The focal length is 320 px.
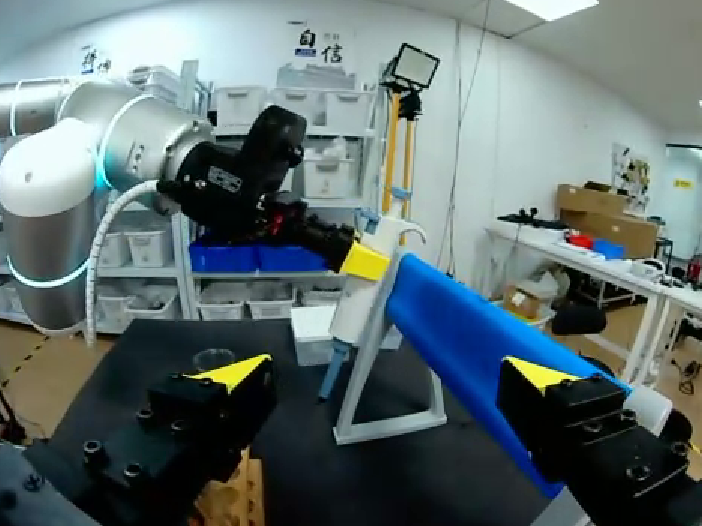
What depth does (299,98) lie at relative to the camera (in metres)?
1.627

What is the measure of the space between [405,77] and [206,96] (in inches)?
54.18

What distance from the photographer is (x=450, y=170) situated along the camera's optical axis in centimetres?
245.0

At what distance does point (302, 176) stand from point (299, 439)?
1.580m

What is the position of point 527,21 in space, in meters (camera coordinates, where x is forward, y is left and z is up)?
(1.820, -1.456, 2.105)

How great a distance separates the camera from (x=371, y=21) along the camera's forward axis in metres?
1.997

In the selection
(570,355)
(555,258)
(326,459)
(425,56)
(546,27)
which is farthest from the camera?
(546,27)

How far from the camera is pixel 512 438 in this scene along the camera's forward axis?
0.138m

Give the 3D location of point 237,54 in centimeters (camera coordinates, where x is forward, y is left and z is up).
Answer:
(190.1, 90.8, 153.9)

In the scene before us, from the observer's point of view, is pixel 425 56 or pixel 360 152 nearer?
pixel 425 56

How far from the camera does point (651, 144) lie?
295.6cm

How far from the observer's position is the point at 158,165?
0.698 ft

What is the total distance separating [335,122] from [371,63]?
85.5 cm

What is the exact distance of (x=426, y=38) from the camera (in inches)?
83.07

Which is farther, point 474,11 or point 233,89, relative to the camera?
point 474,11

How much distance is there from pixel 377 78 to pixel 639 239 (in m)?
2.903

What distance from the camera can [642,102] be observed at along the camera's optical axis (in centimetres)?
251.8

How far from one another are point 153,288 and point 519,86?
355.0 cm

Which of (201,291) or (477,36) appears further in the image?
(477,36)

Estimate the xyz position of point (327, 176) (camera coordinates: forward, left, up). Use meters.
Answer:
(1.724, 0.136, 0.484)

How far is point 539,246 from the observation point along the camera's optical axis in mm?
1786

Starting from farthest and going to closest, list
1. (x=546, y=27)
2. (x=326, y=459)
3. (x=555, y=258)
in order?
(x=546, y=27)
(x=555, y=258)
(x=326, y=459)

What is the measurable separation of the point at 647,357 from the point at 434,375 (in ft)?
4.944
